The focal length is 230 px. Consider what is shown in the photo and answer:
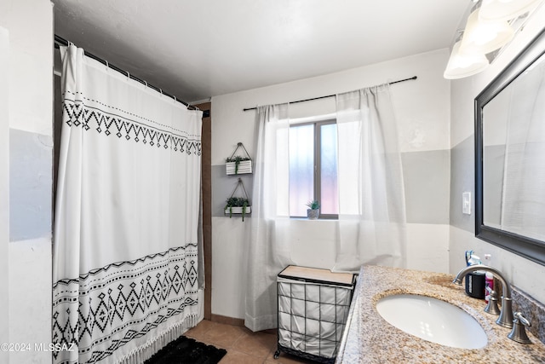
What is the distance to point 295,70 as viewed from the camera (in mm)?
1956

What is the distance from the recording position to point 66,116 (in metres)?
1.29

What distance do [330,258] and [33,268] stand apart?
187 cm

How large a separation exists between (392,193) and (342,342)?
130 cm

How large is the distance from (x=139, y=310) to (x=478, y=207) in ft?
7.37

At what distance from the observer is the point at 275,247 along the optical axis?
2092mm

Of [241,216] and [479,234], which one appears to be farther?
[241,216]

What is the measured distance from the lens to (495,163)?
3.34ft

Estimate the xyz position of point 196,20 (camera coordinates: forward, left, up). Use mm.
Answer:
(1377, 458, 972)

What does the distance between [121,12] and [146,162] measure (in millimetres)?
958

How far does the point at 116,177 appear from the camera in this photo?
1582 millimetres

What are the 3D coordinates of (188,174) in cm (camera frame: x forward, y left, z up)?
(221, 81, 7)

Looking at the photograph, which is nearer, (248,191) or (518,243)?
(518,243)

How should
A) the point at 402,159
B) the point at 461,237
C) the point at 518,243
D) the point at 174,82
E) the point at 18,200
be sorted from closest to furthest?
the point at 518,243 → the point at 18,200 → the point at 461,237 → the point at 402,159 → the point at 174,82

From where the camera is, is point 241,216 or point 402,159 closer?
point 402,159

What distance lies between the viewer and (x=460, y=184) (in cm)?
145

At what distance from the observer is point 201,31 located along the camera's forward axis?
1.48 meters

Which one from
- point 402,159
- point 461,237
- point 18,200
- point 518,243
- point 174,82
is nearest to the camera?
point 518,243

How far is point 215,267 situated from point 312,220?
1165 millimetres

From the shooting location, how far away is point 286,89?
2170 mm

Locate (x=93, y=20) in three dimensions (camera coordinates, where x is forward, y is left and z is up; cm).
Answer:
(137, 107, 97)

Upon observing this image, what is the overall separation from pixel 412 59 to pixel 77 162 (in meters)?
2.38

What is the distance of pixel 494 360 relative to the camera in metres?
0.64
